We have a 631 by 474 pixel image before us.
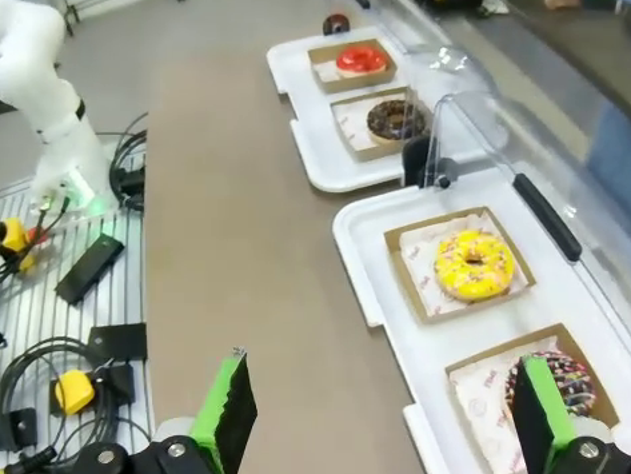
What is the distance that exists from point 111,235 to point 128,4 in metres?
3.809

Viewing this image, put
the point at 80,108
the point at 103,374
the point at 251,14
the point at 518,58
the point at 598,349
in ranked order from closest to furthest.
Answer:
the point at 598,349 → the point at 103,374 → the point at 80,108 → the point at 518,58 → the point at 251,14

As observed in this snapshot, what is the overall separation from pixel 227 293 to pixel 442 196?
30.5cm

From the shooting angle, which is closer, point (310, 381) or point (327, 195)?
point (310, 381)

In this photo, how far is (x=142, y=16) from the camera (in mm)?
3503

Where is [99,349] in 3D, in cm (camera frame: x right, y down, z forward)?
(-34.4, 17.6, 70.0)

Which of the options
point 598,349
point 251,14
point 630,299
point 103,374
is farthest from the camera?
point 251,14

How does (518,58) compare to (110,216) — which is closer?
(110,216)

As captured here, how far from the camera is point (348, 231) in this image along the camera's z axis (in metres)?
0.594

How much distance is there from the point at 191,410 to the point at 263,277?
0.187m

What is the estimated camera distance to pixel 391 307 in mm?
535

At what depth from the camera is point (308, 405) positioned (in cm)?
48.0

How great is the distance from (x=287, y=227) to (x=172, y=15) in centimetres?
342.0

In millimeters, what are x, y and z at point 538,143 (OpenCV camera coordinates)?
(214, -90, 426)

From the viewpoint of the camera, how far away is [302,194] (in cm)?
68.0

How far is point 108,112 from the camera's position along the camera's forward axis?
100.13 inches

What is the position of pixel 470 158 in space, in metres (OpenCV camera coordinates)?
(0.198, -0.101, 0.593)

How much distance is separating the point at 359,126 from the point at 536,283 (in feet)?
1.278

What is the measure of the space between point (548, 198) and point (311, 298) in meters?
0.300

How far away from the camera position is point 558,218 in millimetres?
342

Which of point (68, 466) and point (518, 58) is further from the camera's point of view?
point (518, 58)

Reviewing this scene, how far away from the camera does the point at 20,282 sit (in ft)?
2.722

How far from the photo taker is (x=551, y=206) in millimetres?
353
